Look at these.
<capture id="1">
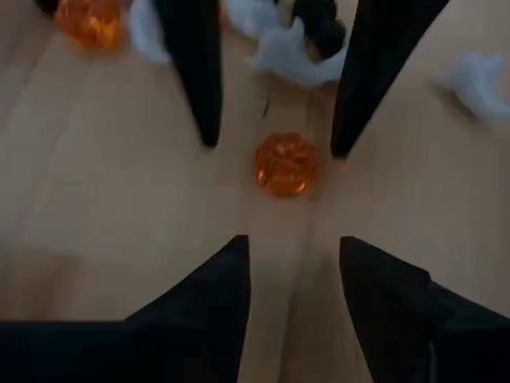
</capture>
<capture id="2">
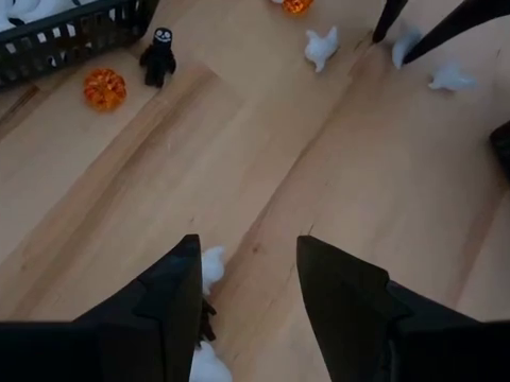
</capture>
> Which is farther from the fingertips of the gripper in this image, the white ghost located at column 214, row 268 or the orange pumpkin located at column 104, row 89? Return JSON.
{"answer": "orange pumpkin"}
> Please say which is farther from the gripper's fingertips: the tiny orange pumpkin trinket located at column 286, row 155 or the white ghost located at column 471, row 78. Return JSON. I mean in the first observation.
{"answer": "white ghost"}
